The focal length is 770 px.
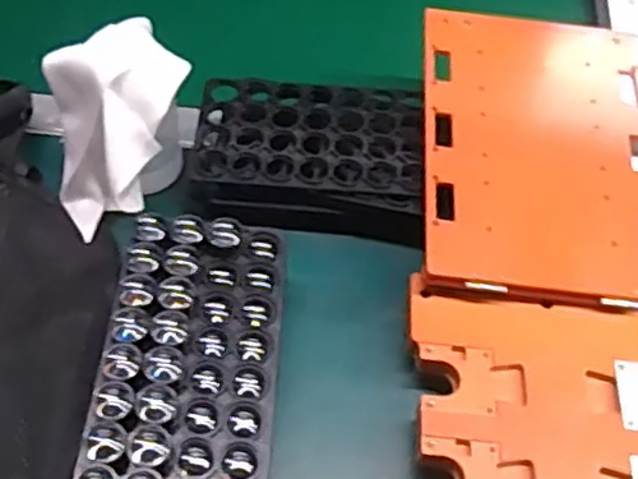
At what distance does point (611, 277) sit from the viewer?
0.493m

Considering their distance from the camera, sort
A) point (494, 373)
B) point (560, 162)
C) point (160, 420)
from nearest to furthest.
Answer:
point (160, 420), point (494, 373), point (560, 162)

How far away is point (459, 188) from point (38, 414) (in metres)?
0.308

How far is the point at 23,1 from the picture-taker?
0.973m

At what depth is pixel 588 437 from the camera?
44.8cm

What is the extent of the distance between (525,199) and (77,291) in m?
0.304

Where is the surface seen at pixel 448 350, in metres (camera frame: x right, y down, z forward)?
(0.079, 0.068, 0.475)

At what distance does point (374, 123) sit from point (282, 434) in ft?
0.771

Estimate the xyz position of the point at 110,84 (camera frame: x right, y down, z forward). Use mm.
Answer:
(-134, -99, 488)

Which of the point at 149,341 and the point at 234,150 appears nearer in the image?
the point at 149,341

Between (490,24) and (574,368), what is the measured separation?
0.270 metres

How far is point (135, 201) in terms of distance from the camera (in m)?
0.541

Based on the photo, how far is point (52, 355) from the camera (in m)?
0.487

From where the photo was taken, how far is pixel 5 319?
0.485m

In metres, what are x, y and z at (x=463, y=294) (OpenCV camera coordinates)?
(0.091, 0.035, 0.494)

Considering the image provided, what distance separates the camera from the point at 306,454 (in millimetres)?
466

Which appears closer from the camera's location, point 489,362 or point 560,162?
point 489,362

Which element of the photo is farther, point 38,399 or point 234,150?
point 234,150

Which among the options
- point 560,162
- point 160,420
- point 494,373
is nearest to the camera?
point 160,420

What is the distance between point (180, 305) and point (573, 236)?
0.254m

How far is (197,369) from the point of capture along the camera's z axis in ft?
1.415

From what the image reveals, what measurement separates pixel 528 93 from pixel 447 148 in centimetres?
8.4

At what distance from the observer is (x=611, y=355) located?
47.6 cm
